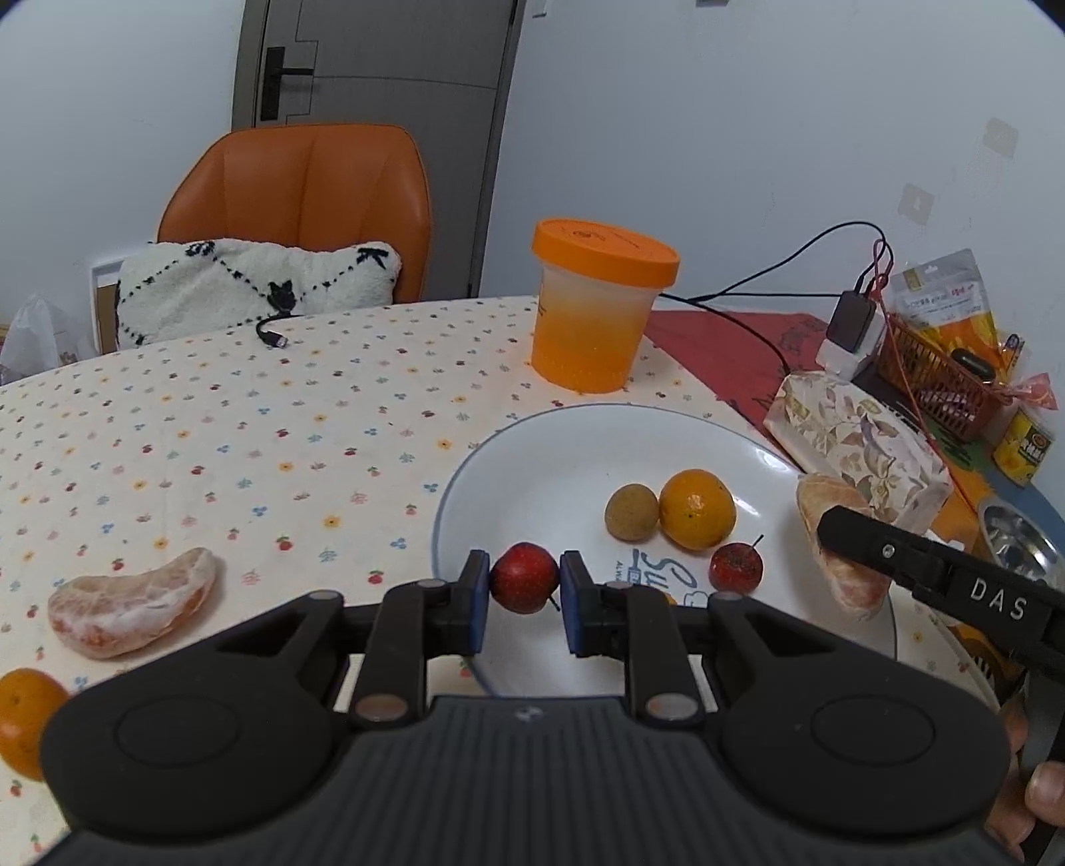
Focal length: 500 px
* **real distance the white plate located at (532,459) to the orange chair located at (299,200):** 722 millimeters
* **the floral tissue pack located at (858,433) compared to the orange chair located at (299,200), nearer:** The floral tissue pack
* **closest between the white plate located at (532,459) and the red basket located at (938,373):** The white plate
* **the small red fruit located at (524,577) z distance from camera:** 135 millimeters
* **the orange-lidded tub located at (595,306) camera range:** 310 millimeters
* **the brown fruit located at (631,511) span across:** 25 millimeters
